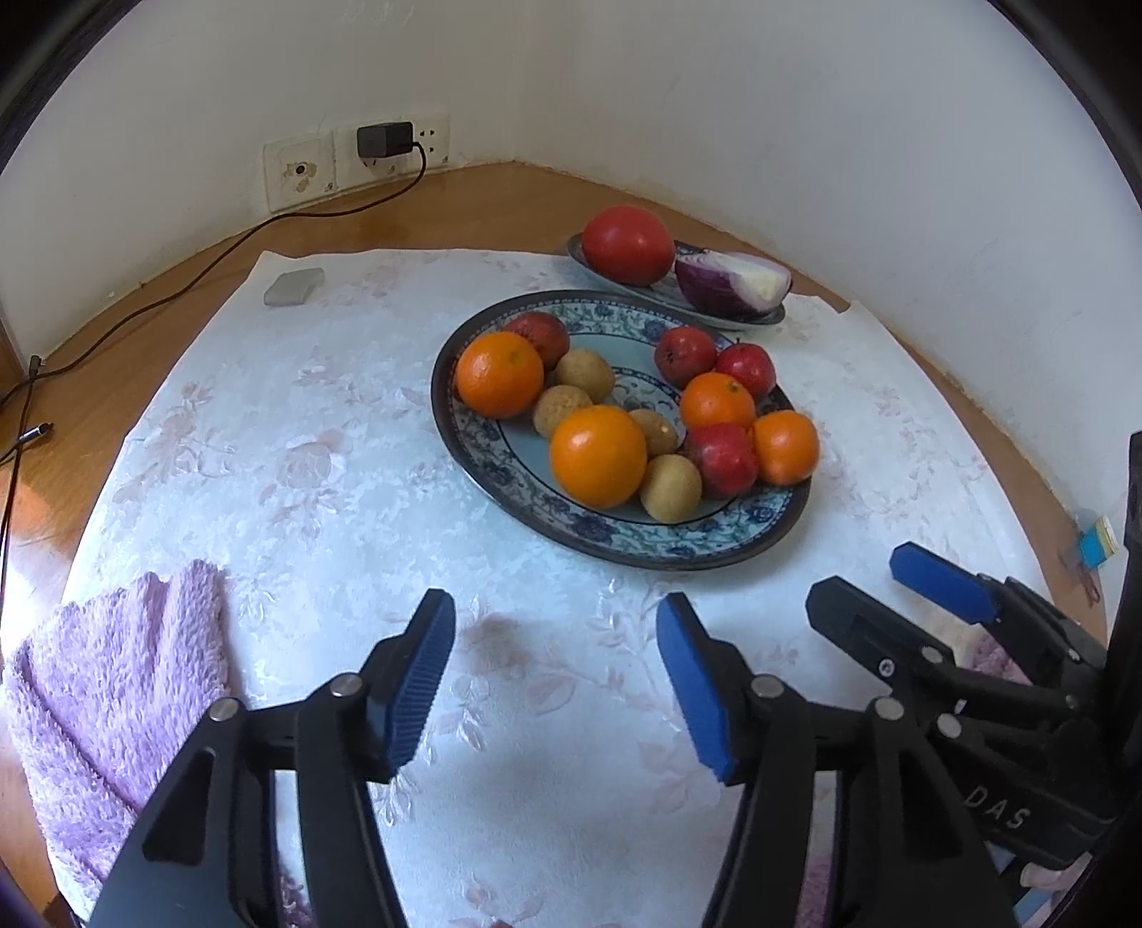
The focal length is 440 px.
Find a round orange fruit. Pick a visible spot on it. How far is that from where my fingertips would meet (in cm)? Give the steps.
Where the fingertips would meet: at (551, 601), depth: about 13.1 cm
Round orange fruit: at (597, 446), depth: about 13.9 cm
Ahead = object depth - fingertip depth = 13.9 - 13.1 = 0.8 cm
Right of the fingertips: about 1.5 cm
Down from the fingertips: about -4.8 cm
Straight-line distance = sqrt(ahead^2 + right^2 + down^2) = sqrt(0.8^2 + 1.5^2 + (-4.8)^2) = 5.1 cm
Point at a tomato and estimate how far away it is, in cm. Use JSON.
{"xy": [628, 243], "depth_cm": 25.4}
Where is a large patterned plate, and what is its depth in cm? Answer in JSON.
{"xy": [501, 455], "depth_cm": 16.7}
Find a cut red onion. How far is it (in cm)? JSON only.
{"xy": [735, 285], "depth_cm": 22.8}
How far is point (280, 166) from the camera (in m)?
0.310
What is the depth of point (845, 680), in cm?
13.3
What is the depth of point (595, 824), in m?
0.099
